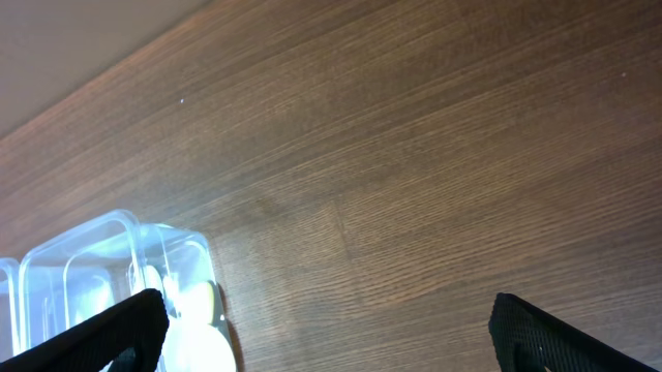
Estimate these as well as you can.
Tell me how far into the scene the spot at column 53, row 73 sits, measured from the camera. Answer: about 42 centimetres
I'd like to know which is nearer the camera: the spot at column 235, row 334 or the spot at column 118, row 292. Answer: the spot at column 235, row 334
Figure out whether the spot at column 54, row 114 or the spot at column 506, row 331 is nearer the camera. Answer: the spot at column 506, row 331
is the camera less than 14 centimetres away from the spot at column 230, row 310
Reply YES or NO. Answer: NO
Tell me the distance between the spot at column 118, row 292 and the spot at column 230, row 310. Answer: about 14 centimetres
